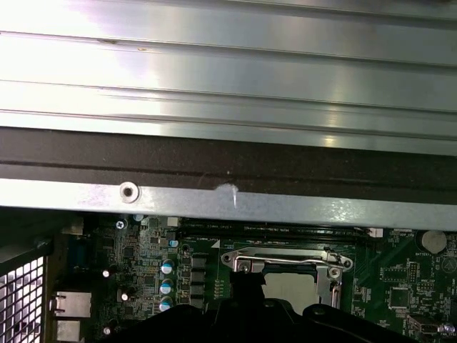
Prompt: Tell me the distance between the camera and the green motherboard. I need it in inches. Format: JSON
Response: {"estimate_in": 8.4}

